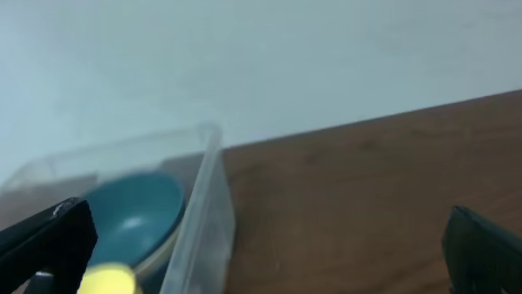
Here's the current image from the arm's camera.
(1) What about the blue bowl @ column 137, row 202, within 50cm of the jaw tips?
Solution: yes
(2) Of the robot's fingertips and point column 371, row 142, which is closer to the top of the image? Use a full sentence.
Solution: Point column 371, row 142 is nearer the top of the image than the robot's fingertips.
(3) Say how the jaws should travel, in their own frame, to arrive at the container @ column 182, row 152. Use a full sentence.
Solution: The TCP reaches the container @ column 182, row 152 after a tool-frame translation of 10.1cm to the left, 17.4cm down and 31.0cm forward.
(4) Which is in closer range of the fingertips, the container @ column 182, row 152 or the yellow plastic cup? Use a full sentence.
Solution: Of the container and the yellow plastic cup, the fingers are closer to the yellow plastic cup.
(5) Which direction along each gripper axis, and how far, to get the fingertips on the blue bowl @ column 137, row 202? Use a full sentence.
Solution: In the gripper's own frame, the offset from the fingertips to the blue bowl @ column 137, row 202 is 15.5cm to the left, 22.7cm down and 27.8cm forward.
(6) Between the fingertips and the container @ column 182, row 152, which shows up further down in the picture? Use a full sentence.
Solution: The fingertips are further down in the picture.
